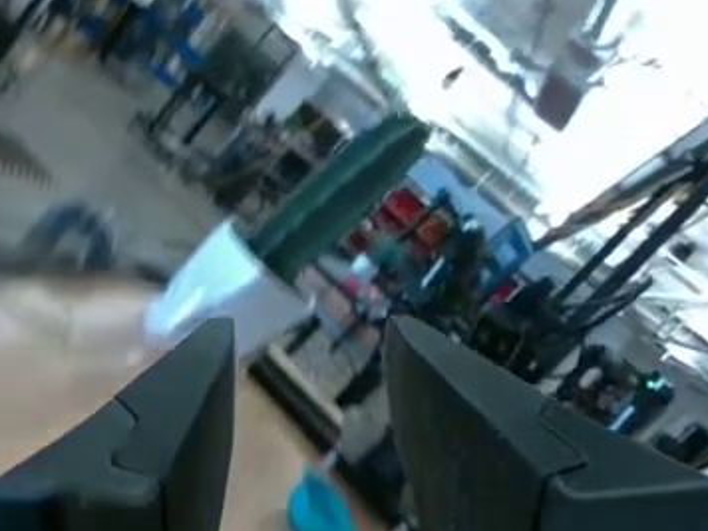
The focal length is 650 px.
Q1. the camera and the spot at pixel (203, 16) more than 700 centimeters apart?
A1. no

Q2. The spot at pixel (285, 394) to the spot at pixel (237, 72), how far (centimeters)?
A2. 419 centimeters

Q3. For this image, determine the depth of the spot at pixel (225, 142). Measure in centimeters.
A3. 471 centimeters

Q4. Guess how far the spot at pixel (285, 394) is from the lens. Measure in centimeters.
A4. 80 centimeters

